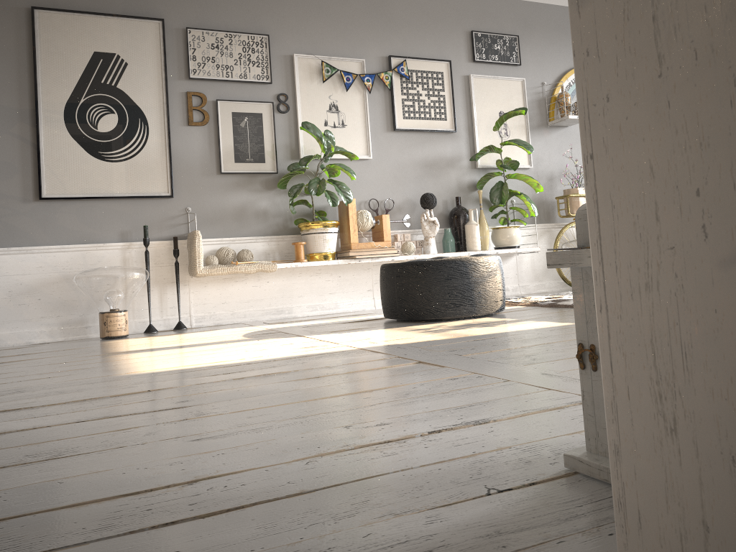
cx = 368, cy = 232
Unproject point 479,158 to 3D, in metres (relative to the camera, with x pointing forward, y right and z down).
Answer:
(5.37, 0.94, -0.63)

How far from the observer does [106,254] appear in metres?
4.12

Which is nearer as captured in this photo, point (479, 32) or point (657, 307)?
point (657, 307)

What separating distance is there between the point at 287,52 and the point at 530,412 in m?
3.98

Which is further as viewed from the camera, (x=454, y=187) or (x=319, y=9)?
(x=454, y=187)

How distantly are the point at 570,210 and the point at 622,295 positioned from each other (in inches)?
205

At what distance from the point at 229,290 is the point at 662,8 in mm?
4156

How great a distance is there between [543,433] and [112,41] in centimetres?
403

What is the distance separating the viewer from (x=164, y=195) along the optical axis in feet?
14.0

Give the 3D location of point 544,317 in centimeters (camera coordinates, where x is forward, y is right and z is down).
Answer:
(327, 91, 44)

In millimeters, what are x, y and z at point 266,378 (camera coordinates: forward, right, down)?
(1968, -315, 451)

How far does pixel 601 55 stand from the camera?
55 centimetres

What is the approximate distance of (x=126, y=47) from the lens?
426 cm

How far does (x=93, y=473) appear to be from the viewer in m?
1.08

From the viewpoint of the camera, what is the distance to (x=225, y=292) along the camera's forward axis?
14.5ft

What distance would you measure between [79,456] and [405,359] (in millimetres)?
1159

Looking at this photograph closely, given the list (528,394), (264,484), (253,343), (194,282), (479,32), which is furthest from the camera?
(479,32)

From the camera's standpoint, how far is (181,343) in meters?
3.26

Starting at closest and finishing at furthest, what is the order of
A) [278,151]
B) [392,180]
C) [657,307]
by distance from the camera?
1. [657,307]
2. [278,151]
3. [392,180]

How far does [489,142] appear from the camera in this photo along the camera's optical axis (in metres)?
5.42

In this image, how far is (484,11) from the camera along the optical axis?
5.54 metres

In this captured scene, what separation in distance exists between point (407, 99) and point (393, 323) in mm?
2259

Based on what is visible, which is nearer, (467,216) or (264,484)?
(264,484)
